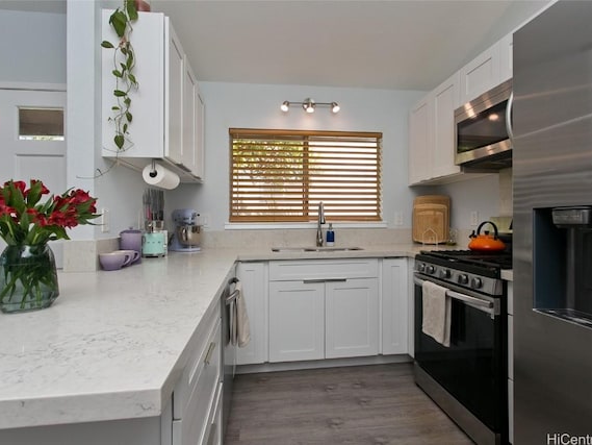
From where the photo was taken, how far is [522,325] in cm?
124

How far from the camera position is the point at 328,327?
2.39m

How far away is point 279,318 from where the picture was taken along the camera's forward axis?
7.73 ft

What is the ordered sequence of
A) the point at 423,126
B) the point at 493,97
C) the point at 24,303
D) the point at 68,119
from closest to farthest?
the point at 24,303, the point at 68,119, the point at 493,97, the point at 423,126

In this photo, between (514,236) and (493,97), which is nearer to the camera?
(514,236)

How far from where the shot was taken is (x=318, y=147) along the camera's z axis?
9.83 feet

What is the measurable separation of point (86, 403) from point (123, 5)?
198cm

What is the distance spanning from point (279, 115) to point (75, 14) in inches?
64.9

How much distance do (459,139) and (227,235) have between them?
1984 millimetres

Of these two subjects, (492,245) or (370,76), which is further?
(370,76)

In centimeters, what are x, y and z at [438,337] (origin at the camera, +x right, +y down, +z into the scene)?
(83, 66, 185)

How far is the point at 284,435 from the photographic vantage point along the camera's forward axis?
1.68 metres

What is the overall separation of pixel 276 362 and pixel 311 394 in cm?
40

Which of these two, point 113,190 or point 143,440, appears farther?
point 113,190

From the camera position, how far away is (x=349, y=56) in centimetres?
262

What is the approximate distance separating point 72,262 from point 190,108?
1.25 meters

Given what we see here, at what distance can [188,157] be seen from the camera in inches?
84.1

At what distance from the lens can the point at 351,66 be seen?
107 inches

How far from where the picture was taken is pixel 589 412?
0.98 metres

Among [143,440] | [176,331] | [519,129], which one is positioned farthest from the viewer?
[519,129]

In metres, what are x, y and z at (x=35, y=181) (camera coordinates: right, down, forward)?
(-0.68, -0.11, 0.85)

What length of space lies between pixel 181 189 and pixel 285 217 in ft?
3.14

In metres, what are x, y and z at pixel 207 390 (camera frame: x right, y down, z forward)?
(-0.28, 0.52, 1.00)
